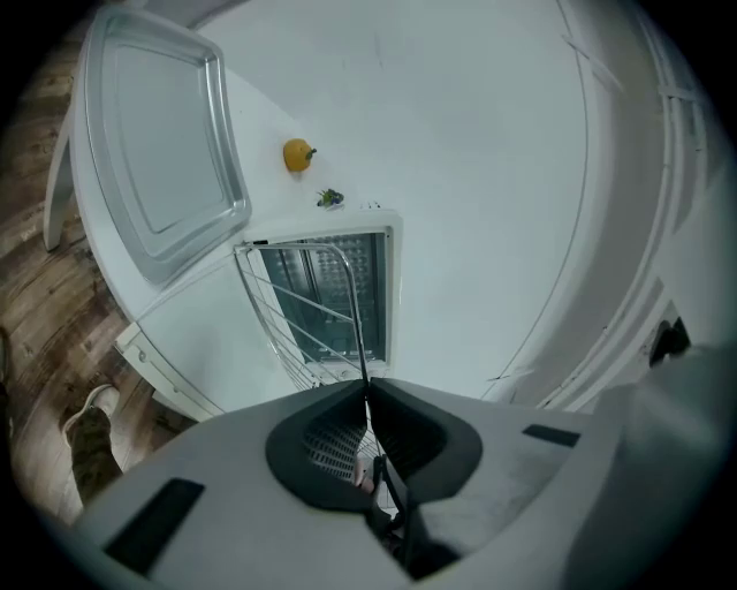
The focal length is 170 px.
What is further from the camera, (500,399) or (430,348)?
(500,399)

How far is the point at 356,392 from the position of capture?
93 millimetres

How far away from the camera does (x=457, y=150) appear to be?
0.469m

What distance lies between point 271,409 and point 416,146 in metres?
0.718

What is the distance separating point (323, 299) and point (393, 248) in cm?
40.7

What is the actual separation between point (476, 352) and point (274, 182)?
1399mm

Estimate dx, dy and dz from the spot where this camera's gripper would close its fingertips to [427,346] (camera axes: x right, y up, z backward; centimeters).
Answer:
(35.9, -25.5, -88.4)

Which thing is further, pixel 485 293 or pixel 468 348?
pixel 468 348

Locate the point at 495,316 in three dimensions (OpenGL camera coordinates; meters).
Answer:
(0.770, -0.127, -0.898)

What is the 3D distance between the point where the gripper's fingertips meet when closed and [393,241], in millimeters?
193

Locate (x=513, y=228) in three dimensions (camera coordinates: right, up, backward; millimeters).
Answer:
(658, 300, -620)

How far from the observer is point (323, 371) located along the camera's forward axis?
1.408ft

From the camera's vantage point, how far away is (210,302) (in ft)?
0.633

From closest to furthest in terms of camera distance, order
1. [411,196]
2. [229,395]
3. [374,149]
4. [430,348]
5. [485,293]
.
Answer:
1. [229,395]
2. [374,149]
3. [411,196]
4. [485,293]
5. [430,348]

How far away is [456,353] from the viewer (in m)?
1.057

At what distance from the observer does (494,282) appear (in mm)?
770

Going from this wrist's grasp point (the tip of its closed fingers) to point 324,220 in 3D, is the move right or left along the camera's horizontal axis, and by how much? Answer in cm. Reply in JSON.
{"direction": "left", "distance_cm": 6.8}

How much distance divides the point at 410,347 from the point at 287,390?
75.7 centimetres

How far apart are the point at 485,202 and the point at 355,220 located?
0.651m

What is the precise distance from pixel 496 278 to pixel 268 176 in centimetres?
100.1

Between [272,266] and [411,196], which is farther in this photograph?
[411,196]

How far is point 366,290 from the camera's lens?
1.918 feet

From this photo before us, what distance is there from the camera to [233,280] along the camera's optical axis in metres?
0.240

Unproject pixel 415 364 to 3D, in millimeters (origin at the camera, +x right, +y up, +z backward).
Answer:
(322, -465, -1092)

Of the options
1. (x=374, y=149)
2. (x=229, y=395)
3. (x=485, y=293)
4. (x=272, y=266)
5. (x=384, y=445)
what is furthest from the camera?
(x=485, y=293)

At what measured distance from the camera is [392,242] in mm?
249

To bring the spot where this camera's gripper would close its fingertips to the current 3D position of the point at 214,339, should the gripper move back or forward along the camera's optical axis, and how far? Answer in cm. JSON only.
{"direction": "forward", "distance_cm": 8.6}
